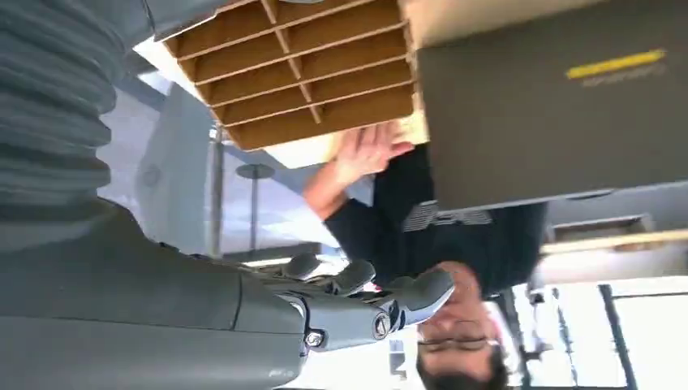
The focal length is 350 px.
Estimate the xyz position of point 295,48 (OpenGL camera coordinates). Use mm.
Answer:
(-43, 131, -306)

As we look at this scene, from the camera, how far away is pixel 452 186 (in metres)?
0.307

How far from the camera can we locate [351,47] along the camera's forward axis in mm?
320

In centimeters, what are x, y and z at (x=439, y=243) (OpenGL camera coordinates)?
(21.5, -10.4, -80.2)

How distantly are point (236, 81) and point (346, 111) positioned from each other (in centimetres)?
11.4

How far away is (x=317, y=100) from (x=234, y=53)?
3.47 inches

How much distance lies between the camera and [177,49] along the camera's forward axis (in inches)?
12.52

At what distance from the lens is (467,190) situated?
30.1cm

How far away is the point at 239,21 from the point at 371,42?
0.382 feet

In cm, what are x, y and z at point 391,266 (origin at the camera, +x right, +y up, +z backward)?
(11.0, -16.2, -83.3)

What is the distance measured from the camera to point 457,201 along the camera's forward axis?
0.989 feet

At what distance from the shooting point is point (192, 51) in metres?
0.313

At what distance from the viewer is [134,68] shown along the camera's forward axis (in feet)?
4.850

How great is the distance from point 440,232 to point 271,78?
23.20 inches

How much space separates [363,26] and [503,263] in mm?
654

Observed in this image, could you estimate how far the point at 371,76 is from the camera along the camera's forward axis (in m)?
0.333

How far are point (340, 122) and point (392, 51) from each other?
8.9cm

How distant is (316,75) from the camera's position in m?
0.323
